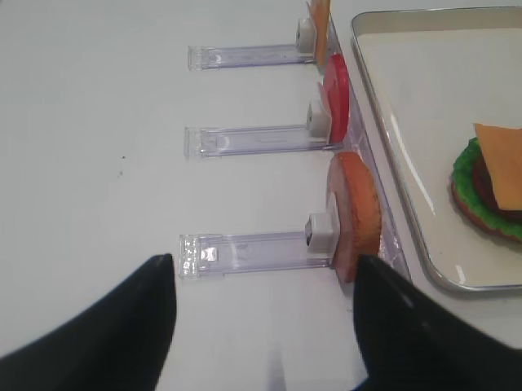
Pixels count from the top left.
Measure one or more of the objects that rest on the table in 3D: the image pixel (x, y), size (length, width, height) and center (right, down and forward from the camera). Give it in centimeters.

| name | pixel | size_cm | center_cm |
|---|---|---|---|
| clear plastic dispenser rack | [325, 127] | [15.6, 5.6, 8.0] | [-0.1, -7.9, 37.8] |

